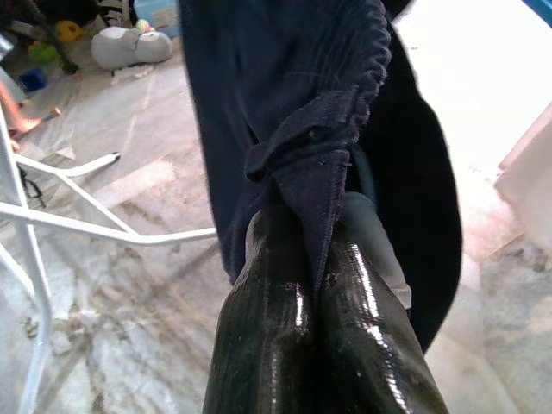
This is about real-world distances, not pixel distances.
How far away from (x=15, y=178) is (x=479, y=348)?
0.930 metres

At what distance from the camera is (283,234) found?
69 mm

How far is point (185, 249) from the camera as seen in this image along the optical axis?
3.107 ft

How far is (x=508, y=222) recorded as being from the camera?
2.916ft

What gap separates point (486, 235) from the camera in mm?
875

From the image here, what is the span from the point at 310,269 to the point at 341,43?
0.063 meters

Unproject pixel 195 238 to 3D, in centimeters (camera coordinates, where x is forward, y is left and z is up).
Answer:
(88.3, 21.2, -8.4)

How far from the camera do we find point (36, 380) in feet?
2.391

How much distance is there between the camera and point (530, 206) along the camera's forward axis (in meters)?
0.908

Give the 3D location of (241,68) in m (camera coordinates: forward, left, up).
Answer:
(0.143, 0.015, 0.056)

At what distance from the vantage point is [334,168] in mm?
70

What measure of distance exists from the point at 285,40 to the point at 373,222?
7.6cm

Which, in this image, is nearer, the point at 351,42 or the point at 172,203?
the point at 351,42

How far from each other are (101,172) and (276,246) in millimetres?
1277

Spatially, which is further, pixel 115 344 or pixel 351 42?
pixel 115 344

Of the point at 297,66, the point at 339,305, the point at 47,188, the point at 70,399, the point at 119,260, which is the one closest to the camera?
the point at 339,305

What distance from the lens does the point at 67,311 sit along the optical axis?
878 mm

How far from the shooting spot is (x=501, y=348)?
0.718 meters

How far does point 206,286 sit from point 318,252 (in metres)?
0.853

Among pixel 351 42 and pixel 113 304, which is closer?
pixel 351 42

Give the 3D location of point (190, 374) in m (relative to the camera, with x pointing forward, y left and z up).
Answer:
(0.754, 0.194, -0.368)

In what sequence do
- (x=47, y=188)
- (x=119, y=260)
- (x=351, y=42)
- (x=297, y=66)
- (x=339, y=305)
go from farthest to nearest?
1. (x=47, y=188)
2. (x=119, y=260)
3. (x=297, y=66)
4. (x=351, y=42)
5. (x=339, y=305)
